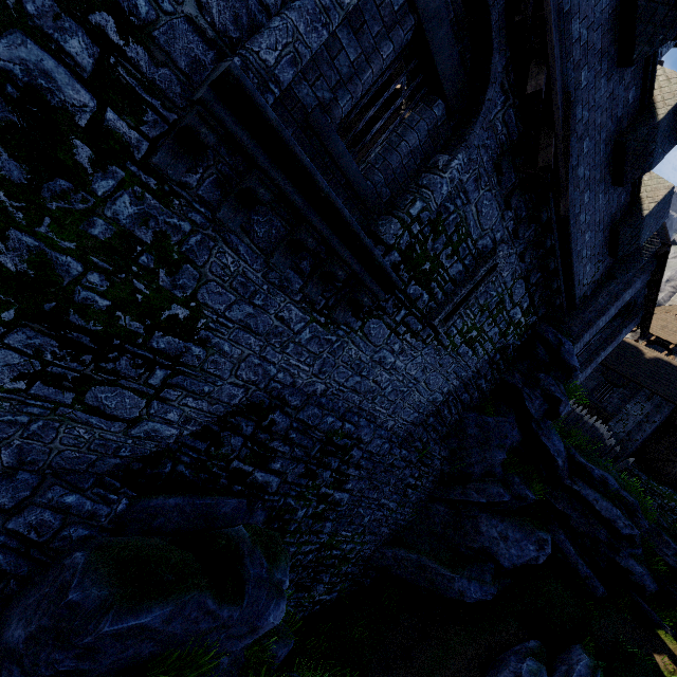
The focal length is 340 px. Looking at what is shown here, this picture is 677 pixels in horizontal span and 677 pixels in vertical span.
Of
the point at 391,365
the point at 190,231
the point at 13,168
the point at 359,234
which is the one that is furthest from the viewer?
the point at 391,365

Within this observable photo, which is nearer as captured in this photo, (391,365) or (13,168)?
(13,168)

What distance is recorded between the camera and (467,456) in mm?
12570

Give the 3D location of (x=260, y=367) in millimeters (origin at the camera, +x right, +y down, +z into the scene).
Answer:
(-1473, 551, 6414)

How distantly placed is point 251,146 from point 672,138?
10.0m

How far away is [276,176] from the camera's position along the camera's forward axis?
4.26 metres

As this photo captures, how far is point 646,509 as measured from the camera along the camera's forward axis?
568 inches

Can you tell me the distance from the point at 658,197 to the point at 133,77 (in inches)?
498

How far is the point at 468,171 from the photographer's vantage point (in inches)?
256

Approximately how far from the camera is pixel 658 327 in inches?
1064

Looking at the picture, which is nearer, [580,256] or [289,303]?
[289,303]

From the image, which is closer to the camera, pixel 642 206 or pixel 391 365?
pixel 391 365

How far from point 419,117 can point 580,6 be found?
2.86 m

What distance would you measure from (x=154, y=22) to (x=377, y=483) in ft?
36.6

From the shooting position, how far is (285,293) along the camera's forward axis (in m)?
5.83

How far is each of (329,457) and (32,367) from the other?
20.2ft

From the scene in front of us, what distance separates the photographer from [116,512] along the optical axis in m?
5.67

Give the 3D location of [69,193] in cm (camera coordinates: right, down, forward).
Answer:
(-296, -160, 372)

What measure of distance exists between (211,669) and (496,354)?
1056 cm

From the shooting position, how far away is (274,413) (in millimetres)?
7059

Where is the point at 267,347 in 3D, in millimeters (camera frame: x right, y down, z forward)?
(-1317, 166, 6242)

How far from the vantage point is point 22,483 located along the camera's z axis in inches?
199

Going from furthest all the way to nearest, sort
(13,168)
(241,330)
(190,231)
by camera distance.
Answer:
(241,330) → (190,231) → (13,168)
